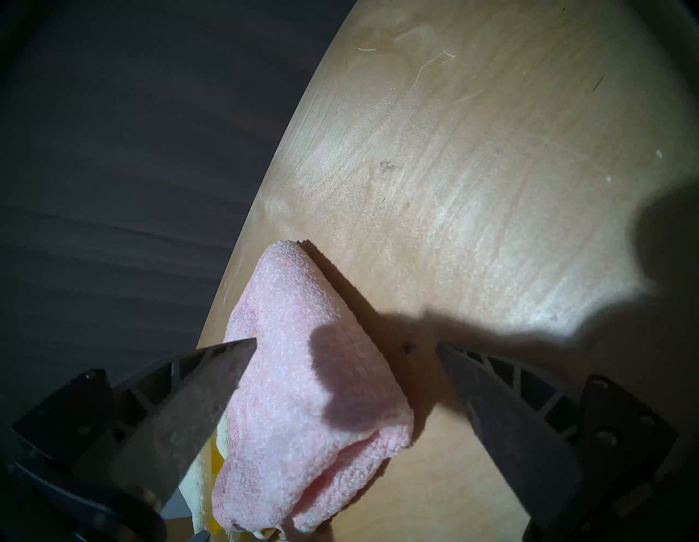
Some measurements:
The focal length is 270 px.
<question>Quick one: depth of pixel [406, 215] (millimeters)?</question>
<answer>147 millimeters</answer>
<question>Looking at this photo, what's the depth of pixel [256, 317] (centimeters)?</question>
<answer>20.4 centimeters</answer>
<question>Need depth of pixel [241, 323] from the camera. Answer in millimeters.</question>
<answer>223 millimeters</answer>
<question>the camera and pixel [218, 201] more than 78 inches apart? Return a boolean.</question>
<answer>false</answer>
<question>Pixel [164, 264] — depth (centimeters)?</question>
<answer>96.9 centimeters</answer>
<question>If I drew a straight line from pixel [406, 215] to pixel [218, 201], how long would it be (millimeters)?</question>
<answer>908 millimeters</answer>
